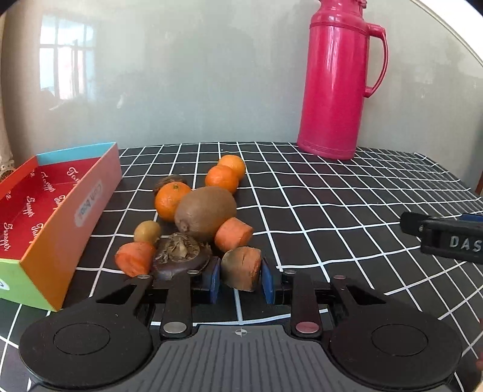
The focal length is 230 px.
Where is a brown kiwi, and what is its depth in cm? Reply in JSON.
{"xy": [207, 207], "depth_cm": 18.6}
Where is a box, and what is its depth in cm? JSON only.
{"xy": [54, 199], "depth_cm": 24.7}
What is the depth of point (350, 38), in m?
0.297
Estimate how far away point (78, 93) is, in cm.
37.4
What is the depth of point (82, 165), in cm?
28.3
